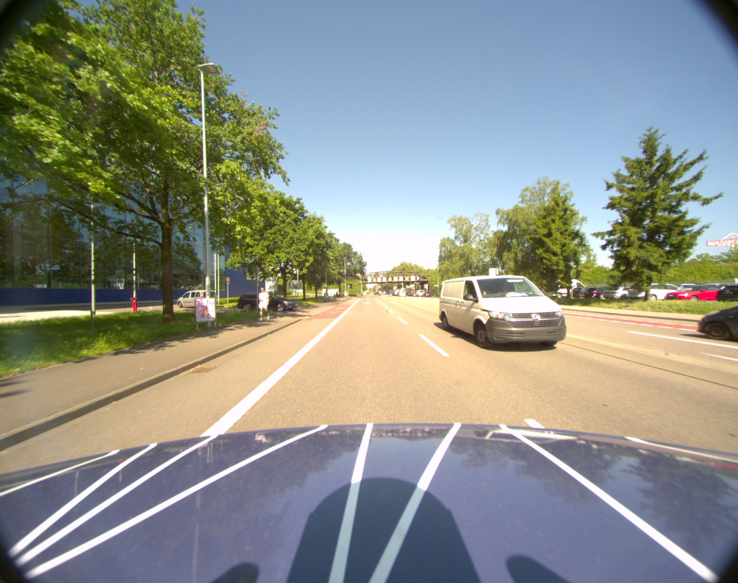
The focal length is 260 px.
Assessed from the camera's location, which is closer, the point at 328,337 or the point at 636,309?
the point at 328,337

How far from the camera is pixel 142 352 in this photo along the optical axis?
7.01 m

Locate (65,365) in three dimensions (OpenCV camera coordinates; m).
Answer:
(-6.58, 1.53, 5.59)

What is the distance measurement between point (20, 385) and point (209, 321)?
5430 mm

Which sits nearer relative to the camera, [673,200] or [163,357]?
[163,357]

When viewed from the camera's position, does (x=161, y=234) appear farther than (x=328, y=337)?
Yes

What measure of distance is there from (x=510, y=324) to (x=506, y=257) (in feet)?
101

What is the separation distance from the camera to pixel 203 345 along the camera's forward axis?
818cm

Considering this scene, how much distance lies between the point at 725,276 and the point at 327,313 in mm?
71800

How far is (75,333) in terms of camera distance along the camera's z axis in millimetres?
11439

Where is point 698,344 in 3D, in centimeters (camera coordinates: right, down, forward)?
(969, 149, 766)

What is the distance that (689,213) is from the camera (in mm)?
16997

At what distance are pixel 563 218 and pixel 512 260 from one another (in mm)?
6959

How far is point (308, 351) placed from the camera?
7.62m

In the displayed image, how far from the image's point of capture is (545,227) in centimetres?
2847

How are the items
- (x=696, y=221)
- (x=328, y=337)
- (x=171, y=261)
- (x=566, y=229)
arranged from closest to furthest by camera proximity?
(x=328, y=337) < (x=171, y=261) < (x=696, y=221) < (x=566, y=229)

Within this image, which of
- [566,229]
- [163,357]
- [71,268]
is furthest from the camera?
[71,268]

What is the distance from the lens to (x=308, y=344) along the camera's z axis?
849 cm

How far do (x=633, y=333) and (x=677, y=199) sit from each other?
17388 millimetres

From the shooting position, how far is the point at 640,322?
45.3 ft

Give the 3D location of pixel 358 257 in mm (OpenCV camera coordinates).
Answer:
(-3363, -10104, 71415)

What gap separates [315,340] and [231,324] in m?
5.69

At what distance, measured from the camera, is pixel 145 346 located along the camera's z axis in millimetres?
7632
